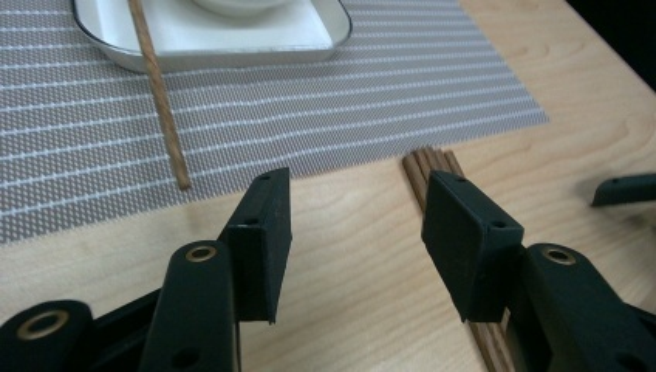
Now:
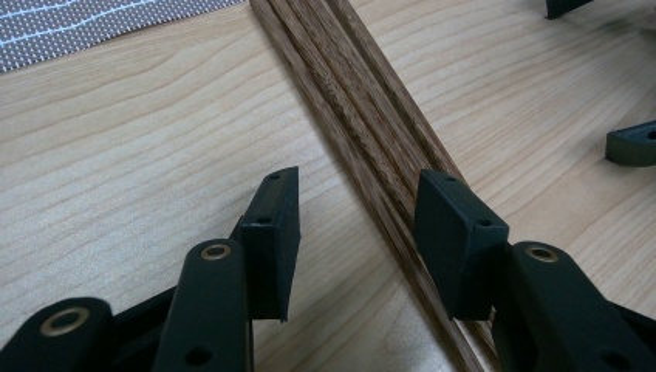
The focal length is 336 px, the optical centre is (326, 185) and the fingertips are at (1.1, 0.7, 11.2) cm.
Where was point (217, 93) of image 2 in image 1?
[374, 235]
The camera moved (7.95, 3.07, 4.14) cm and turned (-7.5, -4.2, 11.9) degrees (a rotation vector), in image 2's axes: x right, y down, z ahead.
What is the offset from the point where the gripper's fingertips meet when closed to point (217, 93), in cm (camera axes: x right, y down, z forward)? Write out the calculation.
In image 1: (374, 235)
Lens distortion: small
With the camera's turn undone = (374, 235) rotated by (7.5, 4.2, -11.9) degrees = (404, 178)
Disparity in x = 404 - 217 = 187 px
Pixels from centre = 404 - 326 = 78 px
Depth = (focal length × move right - pixels from centre × move ahead) / disparity = (336 × 7.95 - 78 × 4.14) / 187 = (2671.2 - 322.92) / 187 = 2348.28 / 187 = 12.6 cm
Right of the camera = (x - centre x) × depth / focal length = (217 - 326) × 12.6 / 336 = -4.1 cm
Down from the camera = (y - centre y) × depth / focal length = (93 - 185) × 12.6 / 336 = -3.5 cm
Offset = (right, down, depth) - fingertips = (-4.1, -3.5, 12.6) - (1.1, 0.7, 11.2) = (-5.2, -4.2, 1.4) cm
Between the fingers? no
